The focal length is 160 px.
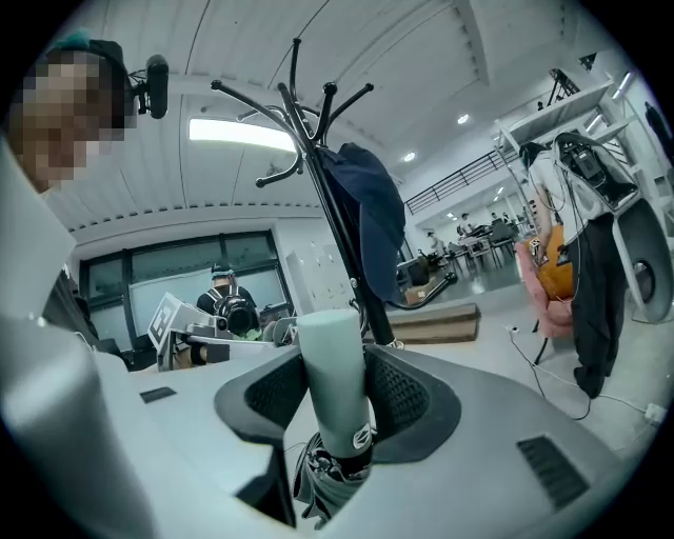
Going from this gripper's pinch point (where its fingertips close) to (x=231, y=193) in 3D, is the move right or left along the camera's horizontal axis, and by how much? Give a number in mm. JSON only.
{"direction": "left", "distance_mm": 1599}

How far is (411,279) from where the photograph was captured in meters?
3.013

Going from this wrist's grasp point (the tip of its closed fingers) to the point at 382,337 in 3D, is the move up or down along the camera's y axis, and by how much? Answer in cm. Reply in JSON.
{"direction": "down", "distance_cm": 5.3}

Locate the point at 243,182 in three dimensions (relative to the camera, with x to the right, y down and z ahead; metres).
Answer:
(-1.347, -1.258, 1.940)

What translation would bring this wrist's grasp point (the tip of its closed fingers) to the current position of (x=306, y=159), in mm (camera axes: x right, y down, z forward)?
(-47, -250, 143)

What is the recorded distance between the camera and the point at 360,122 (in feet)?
5.213

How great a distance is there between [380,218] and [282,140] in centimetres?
165.2

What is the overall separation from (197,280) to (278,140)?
93.38 inches

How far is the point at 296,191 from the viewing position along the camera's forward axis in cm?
265.9

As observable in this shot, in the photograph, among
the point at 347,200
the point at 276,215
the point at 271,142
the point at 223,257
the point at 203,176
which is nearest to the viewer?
the point at 347,200

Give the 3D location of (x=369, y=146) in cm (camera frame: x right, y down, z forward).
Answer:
(45.1, -173.0, 189.2)

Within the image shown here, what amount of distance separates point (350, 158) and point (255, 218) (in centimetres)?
287.4

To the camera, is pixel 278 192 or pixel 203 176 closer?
pixel 203 176

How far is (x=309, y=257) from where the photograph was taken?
8.524 ft

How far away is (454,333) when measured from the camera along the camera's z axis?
155.9 cm

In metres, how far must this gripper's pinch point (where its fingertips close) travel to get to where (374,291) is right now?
0.114

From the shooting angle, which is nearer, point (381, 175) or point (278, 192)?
point (381, 175)

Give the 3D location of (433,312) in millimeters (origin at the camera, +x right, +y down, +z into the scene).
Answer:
(1435, 635, 2122)

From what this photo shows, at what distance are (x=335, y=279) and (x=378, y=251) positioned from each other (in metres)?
2.556

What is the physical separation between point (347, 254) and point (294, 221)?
3.217 metres

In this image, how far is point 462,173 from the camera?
4802mm

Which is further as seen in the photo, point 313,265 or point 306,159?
point 313,265

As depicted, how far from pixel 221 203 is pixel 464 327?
3846 millimetres

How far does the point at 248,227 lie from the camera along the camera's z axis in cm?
268.4

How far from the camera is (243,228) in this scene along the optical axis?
8.694ft

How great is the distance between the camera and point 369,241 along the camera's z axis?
188 mm

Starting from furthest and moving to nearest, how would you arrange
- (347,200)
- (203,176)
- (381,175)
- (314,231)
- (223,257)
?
(314,231) → (223,257) → (203,176) → (347,200) → (381,175)
